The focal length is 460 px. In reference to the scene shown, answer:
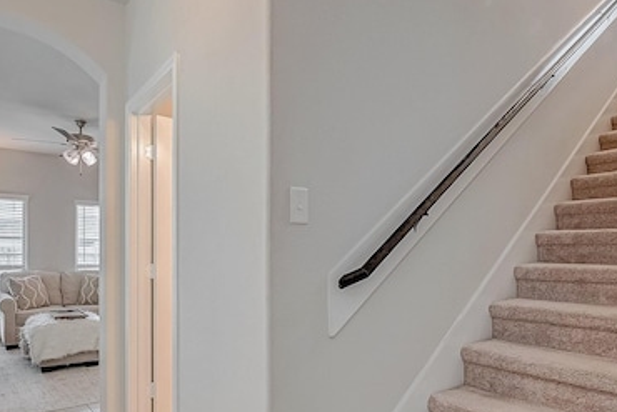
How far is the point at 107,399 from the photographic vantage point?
274cm

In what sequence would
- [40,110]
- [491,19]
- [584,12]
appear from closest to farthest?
[491,19] → [584,12] → [40,110]

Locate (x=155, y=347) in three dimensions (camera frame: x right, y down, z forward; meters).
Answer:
(-0.98, 0.91, 2.82)

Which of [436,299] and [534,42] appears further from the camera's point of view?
[534,42]

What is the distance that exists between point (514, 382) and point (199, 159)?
1633 mm

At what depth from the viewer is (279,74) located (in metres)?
1.59

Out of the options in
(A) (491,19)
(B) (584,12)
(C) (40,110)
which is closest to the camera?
(A) (491,19)

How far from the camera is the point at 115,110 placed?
2951 millimetres

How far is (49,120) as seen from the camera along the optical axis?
5604mm

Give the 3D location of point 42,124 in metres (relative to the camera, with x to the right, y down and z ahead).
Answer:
(-3.32, -0.99, 5.75)

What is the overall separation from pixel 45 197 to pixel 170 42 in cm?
591

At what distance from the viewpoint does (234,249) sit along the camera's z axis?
5.59 feet

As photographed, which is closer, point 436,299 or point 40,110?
point 436,299

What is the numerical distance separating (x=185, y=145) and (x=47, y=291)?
17.8 ft

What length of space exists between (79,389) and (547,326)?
12.6 feet

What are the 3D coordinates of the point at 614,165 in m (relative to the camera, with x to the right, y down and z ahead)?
(1.86, -0.23, 2.92)

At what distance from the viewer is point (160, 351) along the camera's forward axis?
2.84 metres

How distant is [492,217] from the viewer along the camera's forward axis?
7.67 feet

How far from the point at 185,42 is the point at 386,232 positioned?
1288mm

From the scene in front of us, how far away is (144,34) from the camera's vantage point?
2741 millimetres

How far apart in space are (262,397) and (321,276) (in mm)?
460

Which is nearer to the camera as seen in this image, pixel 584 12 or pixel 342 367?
pixel 342 367

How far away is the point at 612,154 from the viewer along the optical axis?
2927 millimetres
